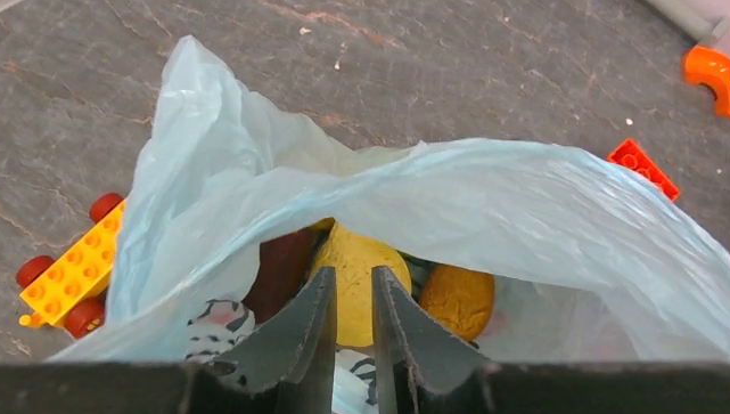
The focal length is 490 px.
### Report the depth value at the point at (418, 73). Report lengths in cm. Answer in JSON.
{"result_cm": 46.3}

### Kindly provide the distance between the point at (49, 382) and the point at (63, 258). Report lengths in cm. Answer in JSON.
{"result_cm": 35.3}

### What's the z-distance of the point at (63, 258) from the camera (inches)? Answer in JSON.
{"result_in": 13.1}

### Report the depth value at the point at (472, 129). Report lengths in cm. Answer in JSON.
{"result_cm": 45.0}

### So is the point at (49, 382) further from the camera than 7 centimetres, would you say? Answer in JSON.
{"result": false}

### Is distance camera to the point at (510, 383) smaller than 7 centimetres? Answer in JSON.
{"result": true}

